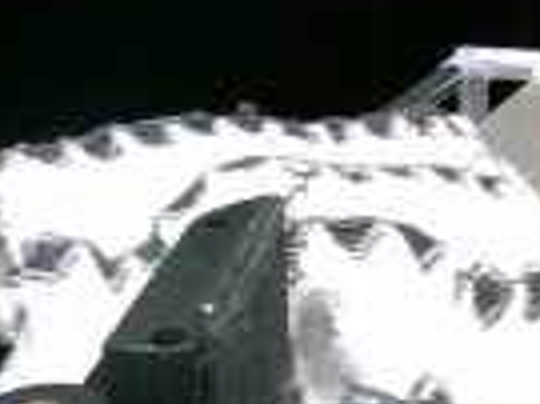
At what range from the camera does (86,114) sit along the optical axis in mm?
1173

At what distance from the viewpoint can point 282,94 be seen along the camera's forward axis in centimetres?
136.5

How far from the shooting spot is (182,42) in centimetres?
123.8

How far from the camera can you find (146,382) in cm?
7.2

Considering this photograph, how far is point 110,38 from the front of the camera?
1.170 meters

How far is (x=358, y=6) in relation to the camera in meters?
1.411
